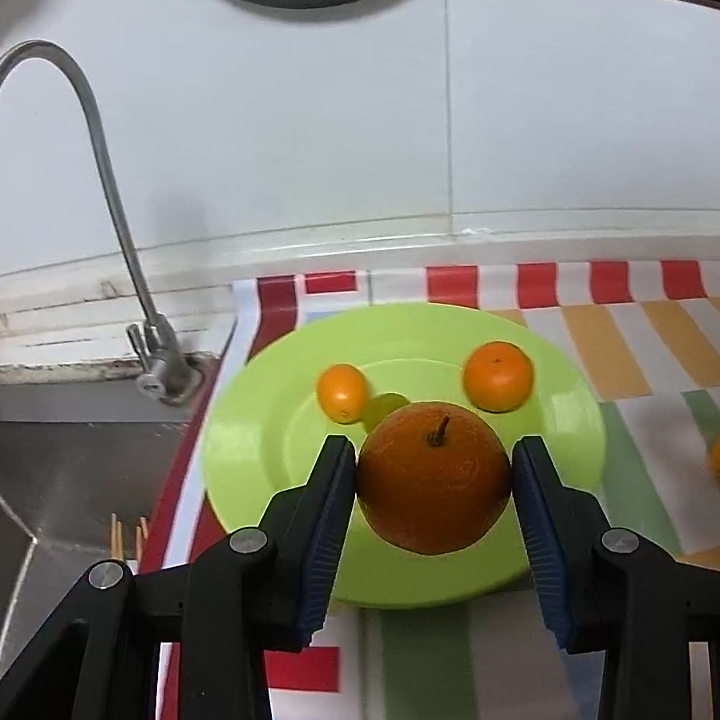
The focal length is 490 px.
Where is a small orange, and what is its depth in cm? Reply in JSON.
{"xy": [343, 393], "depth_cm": 26.6}
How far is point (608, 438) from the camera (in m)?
0.268
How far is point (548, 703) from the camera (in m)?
0.149
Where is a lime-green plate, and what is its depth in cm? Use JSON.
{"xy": [263, 445], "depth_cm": 25.7}
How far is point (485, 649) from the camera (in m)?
0.173
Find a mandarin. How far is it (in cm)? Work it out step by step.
Location: (499, 377)
Edges: (498, 341), (498, 414)
Apparent span = 414 - 341 = 73 px
Physical span ≈ 4.1 cm
Distance = focal length × physical span / apparent span = 490 × 4.1 / 73 = 27.5 cm
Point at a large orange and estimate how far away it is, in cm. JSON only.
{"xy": [433, 475], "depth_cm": 11.1}
